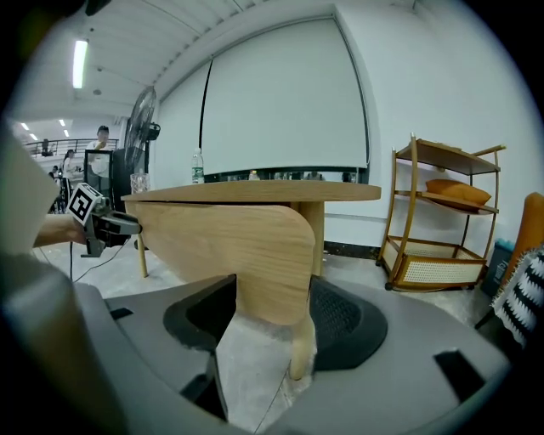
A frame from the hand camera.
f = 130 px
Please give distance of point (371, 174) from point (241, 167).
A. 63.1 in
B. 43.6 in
B.
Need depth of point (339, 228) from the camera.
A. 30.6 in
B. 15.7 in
A.
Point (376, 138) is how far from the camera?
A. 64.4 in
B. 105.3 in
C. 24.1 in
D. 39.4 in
C.
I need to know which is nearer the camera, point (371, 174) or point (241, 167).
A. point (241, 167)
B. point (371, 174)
B.
